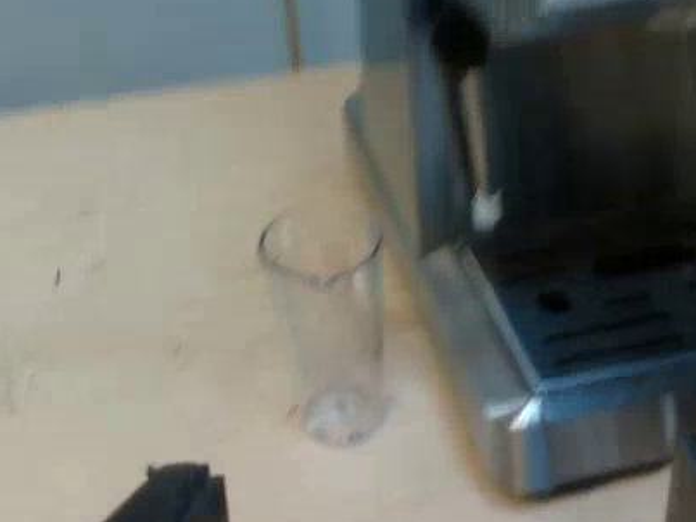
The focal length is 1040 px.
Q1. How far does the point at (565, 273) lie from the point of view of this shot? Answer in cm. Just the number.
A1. 50.3

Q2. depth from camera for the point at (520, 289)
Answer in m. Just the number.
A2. 0.496

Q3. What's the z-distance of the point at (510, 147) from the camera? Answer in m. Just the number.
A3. 0.499

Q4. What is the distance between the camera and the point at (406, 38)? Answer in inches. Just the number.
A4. 18.7

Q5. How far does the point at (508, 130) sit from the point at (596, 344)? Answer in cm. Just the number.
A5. 11.0

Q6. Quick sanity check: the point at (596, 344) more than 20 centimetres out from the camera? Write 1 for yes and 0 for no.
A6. 1

